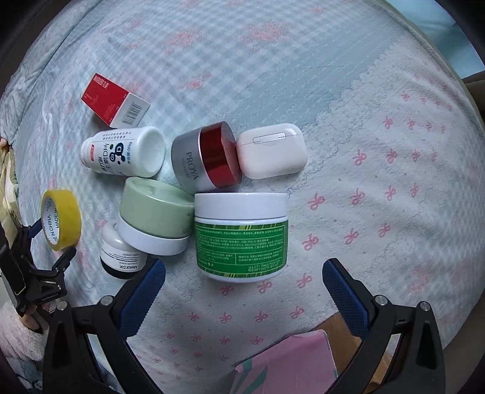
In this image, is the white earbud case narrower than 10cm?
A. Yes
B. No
A
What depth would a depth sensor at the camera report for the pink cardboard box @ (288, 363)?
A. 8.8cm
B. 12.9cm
B
